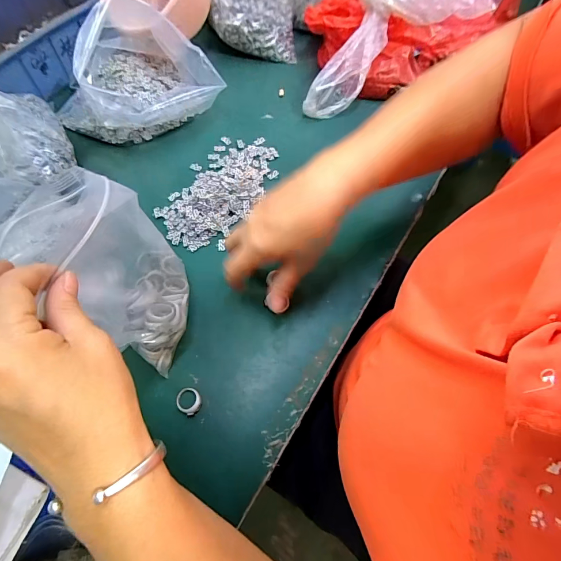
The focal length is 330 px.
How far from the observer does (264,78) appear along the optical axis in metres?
0.52

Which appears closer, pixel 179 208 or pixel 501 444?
pixel 501 444

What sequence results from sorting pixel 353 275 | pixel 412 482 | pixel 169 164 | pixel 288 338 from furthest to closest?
pixel 169 164 > pixel 353 275 > pixel 288 338 > pixel 412 482

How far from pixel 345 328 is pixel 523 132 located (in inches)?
8.05

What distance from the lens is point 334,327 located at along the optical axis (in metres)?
0.35

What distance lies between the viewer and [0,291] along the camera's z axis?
0.457ft

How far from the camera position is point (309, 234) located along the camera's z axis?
0.913 feet

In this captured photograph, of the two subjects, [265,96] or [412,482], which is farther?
[265,96]

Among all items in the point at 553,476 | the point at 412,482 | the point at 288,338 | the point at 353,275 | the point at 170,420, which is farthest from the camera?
the point at 353,275

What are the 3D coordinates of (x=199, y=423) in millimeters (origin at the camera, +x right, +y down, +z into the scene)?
(-79, 138, 298)

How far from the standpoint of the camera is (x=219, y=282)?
364mm

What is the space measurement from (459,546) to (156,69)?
572mm

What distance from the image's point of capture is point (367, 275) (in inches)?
14.88

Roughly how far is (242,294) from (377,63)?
33.3 cm

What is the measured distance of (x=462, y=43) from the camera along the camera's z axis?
17.93 inches

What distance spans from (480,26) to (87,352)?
1.775 ft

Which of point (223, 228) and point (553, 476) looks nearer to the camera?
point (553, 476)

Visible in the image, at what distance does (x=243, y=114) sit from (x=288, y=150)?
3.48 inches

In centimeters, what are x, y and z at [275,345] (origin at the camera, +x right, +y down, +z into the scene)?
(-0.8, 6.9, 33.7)

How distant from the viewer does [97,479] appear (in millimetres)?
132

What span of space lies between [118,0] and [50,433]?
0.44 m

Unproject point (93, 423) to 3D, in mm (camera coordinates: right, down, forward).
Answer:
(-83, 63, 133)

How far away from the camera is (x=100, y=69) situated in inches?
17.57
